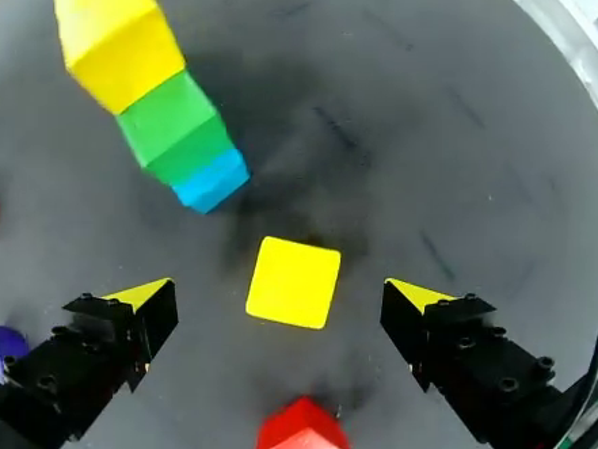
how wide is the loose yellow cube near (x=293, y=284), more than 2 cm? Write 1 for yes and 0 for no.
=> 1
How far does the camera sit from the loose yellow cube near (x=293, y=284)?
=> 10.0 cm
